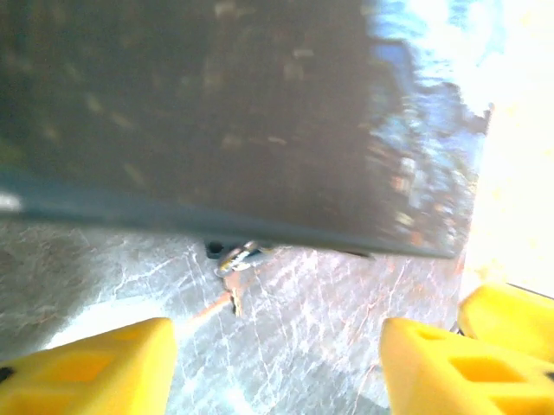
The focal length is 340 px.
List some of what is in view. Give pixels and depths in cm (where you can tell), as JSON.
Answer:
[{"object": "padlock", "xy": [215, 250], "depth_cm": 13.3}, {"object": "ring", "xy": [234, 259]}]

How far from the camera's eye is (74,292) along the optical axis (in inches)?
3.77

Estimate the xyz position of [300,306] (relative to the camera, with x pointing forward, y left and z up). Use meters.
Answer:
(0.189, -0.016, -0.055)

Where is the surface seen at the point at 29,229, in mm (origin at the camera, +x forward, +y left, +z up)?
(85, 61, -5)

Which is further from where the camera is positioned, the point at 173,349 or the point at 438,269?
the point at 438,269

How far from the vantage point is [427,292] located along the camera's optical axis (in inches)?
15.70

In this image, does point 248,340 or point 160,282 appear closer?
point 160,282

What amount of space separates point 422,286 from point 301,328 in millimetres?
239

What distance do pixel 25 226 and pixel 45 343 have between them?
0.033 metres

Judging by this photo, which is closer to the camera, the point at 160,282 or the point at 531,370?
the point at 531,370

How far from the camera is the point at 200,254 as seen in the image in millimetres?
129

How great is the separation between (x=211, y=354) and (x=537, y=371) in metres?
0.113

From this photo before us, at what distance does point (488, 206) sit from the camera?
22.81 inches

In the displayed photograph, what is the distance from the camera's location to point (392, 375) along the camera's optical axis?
85 mm

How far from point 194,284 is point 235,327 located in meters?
0.034

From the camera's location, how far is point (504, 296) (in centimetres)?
15.5

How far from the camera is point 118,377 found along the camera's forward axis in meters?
0.062

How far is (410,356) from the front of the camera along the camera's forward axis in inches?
2.93
